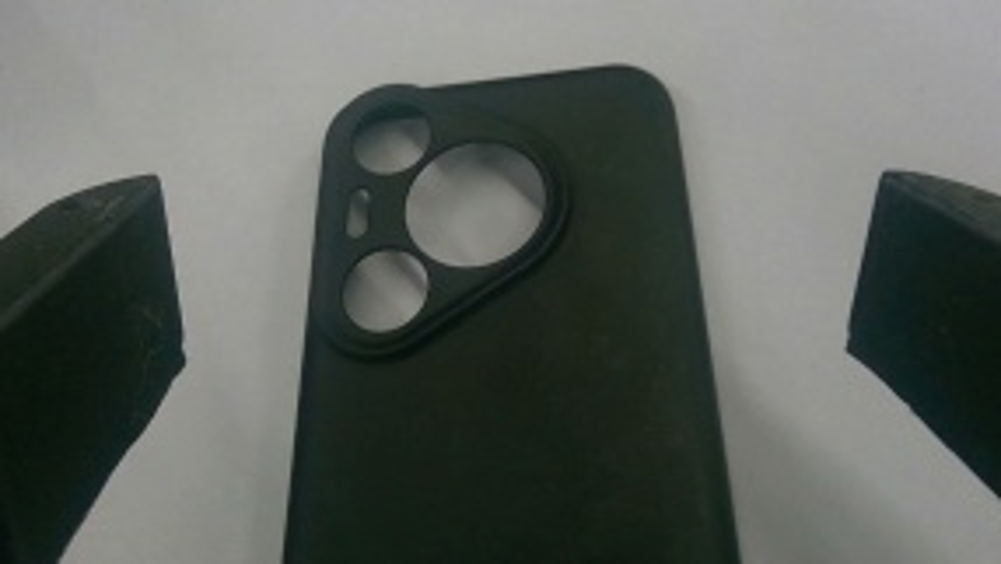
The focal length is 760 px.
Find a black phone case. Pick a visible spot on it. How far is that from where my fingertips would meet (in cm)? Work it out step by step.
Where the fingertips would meet: at (521, 268), depth ≈ 11.2 cm
Black phone case: at (509, 499), depth ≈ 12.9 cm
Forward = object depth - fingertip depth = 12.9 - 11.2 = 1.7 cm
Right of the fingertips ≈ -0.1 cm
Down from the fingertips ≈ 4.0 cm
Distance = √(forward² + right² + down²) = √(1.7² + (-0.1)² + 4.0²) = 4.3 cm
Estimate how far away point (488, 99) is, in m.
0.17
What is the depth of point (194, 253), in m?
0.18
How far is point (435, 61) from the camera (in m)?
0.19
